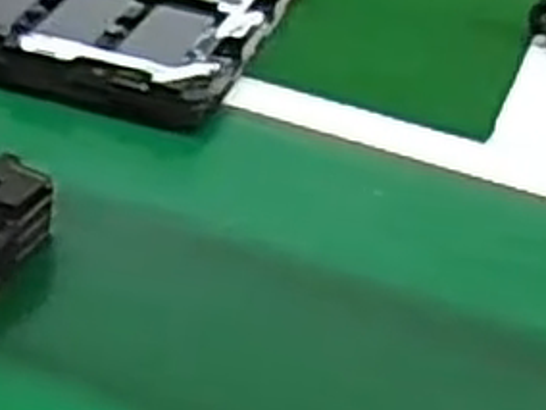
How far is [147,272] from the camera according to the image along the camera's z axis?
68.0cm

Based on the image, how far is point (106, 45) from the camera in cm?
80.8

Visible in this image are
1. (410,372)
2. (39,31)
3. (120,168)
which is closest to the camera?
(410,372)

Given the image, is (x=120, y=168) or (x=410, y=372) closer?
(x=410, y=372)

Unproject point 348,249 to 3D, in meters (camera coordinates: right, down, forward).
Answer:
(0.041, 0.024, 0.705)

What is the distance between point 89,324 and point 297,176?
16.7 cm

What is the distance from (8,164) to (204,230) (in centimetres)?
11.4

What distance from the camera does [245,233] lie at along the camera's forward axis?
70.7 centimetres

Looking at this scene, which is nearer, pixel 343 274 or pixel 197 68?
pixel 343 274

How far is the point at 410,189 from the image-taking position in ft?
2.48

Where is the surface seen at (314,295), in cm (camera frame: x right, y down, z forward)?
(2.1, 4.7, 68.2)

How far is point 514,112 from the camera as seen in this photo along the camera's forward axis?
2.781ft

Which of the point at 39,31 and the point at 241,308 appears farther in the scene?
the point at 39,31

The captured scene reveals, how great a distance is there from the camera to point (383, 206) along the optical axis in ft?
2.42

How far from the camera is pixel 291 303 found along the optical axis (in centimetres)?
67.8

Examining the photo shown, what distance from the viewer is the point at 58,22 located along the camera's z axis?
82.5 cm

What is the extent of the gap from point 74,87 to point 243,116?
0.10 m

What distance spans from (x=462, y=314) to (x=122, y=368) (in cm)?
17.5

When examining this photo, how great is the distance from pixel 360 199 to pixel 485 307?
0.10m

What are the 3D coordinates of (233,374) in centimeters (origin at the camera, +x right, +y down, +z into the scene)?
(-2.0, 8.5, 65.1)

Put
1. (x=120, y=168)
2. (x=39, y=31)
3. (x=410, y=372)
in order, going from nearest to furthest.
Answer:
1. (x=410, y=372)
2. (x=120, y=168)
3. (x=39, y=31)

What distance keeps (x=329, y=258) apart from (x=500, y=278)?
8.9 cm

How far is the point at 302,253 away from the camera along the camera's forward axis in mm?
702
